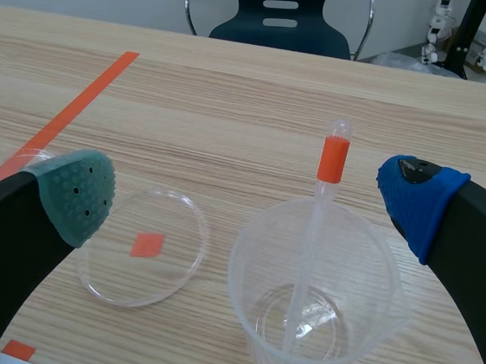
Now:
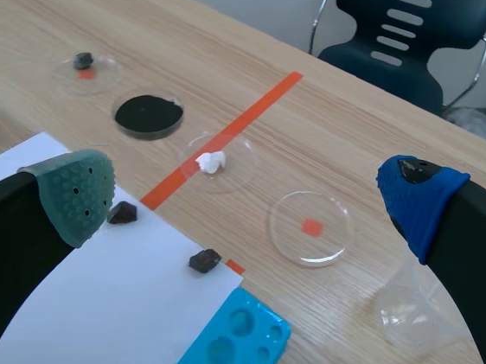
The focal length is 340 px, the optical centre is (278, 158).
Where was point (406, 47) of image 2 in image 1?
[296, 4]
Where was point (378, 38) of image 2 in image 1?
[264, 3]
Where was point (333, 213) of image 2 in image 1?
[179, 215]
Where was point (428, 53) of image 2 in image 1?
[320, 4]
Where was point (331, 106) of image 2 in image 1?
[176, 79]
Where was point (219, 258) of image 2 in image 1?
out of view
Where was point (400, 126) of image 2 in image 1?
[268, 78]
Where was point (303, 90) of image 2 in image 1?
[138, 70]
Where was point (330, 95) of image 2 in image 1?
[175, 66]
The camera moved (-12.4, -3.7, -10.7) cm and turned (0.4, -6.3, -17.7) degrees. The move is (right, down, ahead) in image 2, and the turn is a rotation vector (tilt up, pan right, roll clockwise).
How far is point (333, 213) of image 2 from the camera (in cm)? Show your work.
Same point in image 1: (179, 215)
Lens distortion: small
Corrected for the turn = (179, 215) rotated by (-0.4, 6.3, 17.7) degrees = (205, 189)
Parallax in x = 205 - 333 = -128 px
Pixels from centre = 205 - 278 = -73 px
Depth = (focal length × move right - pixels from centre × move ahead) / parallax = (340 × (-12.4) - (-73) × (-10.7)) / (-128) = (-4216 - 781.1) / (-128) = -4997.1 / (-128) = 39.0 cm
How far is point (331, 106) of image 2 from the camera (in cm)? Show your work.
Same point in image 1: (176, 79)
Lens distortion: small
Corrected for the turn = (176, 79) rotated by (-0.4, 6.3, 17.7) degrees = (243, 62)
Parallax in x = 243 - 331 = -88 px
Pixels from centre = 243 - 278 = -35 px
Depth = (focal length × move right - pixels from centre × move ahead) / parallax = (340 × (-12.4) - (-35) × (-10.7)) / (-88) = (-4216 - 374.5) / (-88) = -4590.5 / (-88) = 52.2 cm
